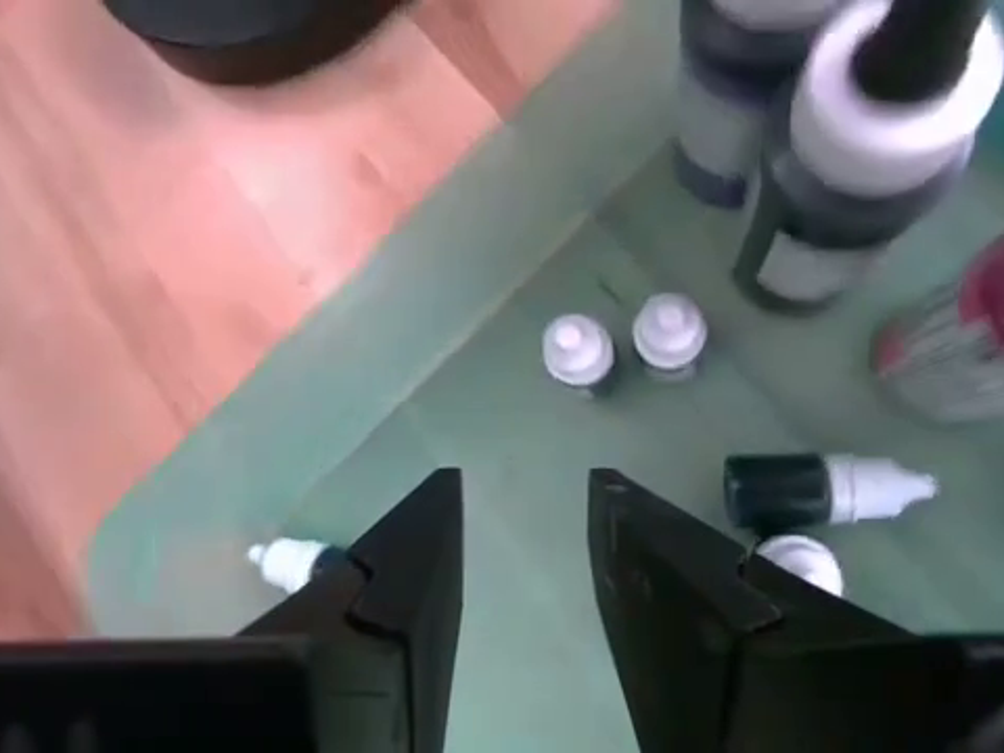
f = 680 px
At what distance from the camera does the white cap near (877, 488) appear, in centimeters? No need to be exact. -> Maybe 17cm.
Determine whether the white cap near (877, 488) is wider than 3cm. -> no
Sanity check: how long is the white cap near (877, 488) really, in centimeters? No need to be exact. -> It comes to about 3cm.
